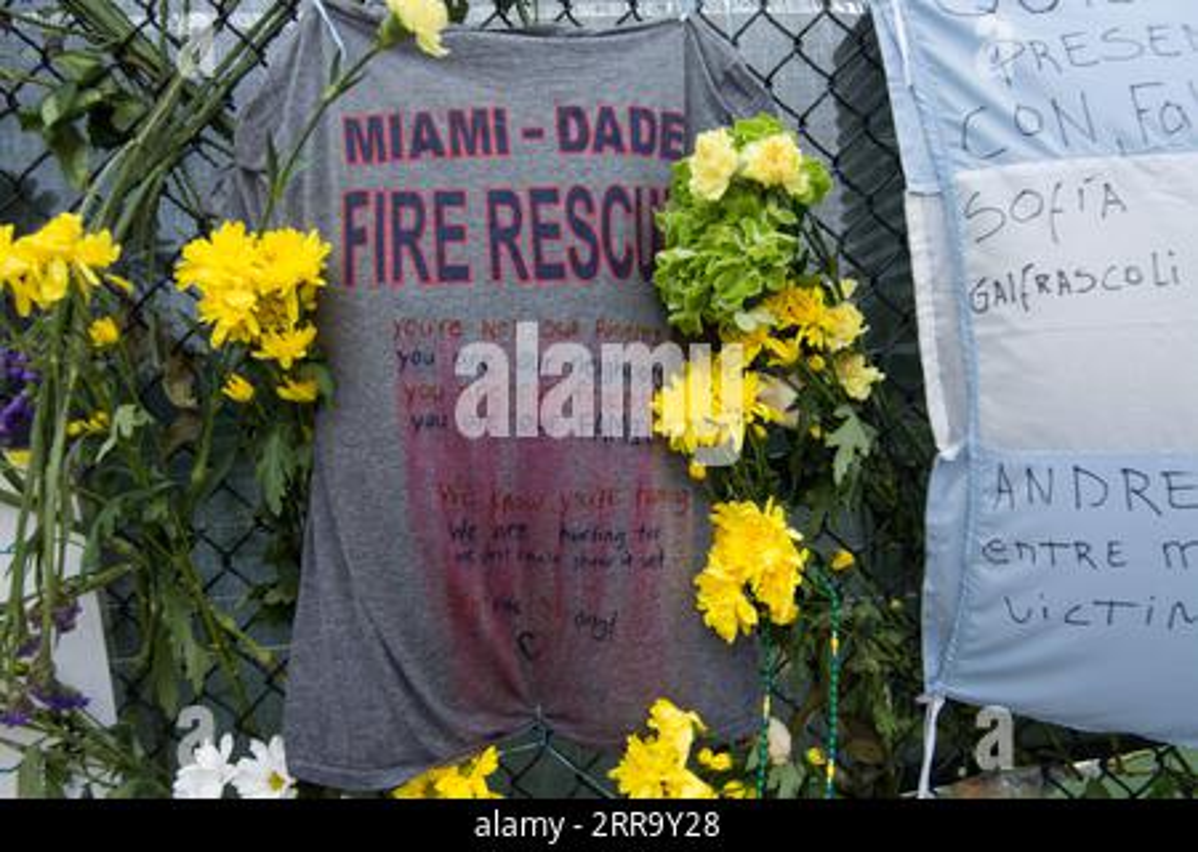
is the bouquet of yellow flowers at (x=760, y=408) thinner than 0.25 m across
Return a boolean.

True

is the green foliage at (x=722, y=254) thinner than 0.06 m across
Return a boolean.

False

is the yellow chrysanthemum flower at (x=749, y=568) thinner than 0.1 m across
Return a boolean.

True

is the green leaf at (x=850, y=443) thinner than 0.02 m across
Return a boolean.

False

